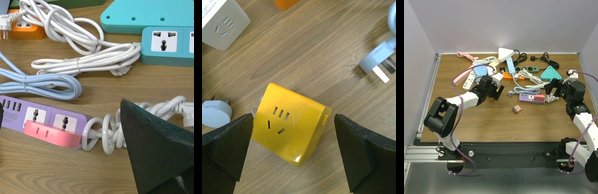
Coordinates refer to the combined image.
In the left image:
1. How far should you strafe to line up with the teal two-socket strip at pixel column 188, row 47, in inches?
Right: 6.7 inches.
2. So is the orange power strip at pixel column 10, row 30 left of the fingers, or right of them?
Left.
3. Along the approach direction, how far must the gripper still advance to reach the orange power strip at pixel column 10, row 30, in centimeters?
About 22.6 centimeters.
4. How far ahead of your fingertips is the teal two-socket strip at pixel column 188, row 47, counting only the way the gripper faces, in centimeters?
About 13.0 centimeters.
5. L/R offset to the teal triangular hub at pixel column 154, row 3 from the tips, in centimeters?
Right: 14.1 centimeters.
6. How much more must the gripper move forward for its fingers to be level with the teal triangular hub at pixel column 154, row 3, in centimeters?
About 20.9 centimeters.
